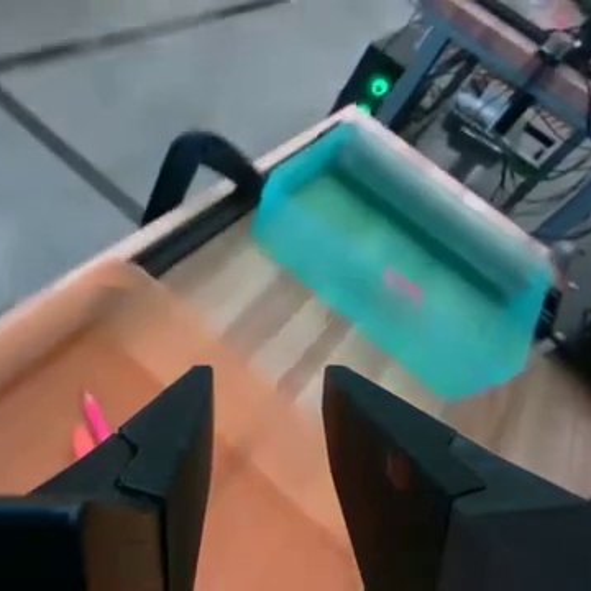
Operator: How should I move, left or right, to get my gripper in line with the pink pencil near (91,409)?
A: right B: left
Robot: B
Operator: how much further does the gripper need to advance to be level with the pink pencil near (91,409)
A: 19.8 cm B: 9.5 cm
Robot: A
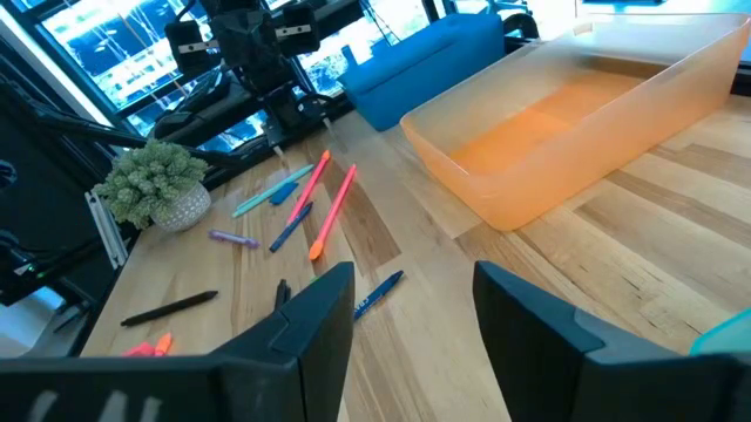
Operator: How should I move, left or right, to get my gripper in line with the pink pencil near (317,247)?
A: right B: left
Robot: B
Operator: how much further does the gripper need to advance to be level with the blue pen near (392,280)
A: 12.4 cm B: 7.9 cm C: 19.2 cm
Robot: C
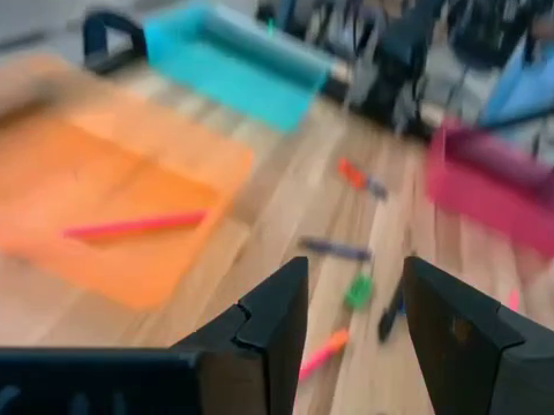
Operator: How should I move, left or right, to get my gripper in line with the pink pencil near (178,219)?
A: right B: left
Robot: B
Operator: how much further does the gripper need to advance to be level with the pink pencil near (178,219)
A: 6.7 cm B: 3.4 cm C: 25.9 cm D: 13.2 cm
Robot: C
